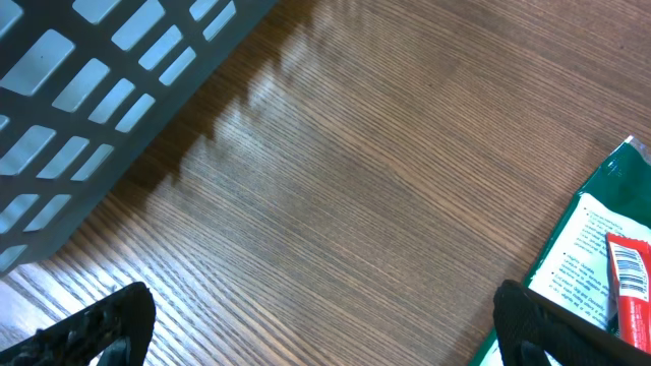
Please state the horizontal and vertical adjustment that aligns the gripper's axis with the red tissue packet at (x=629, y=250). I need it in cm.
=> 18.6 cm to the right; 5.3 cm down
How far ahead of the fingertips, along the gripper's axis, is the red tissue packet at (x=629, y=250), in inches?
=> approx. 3.6 in
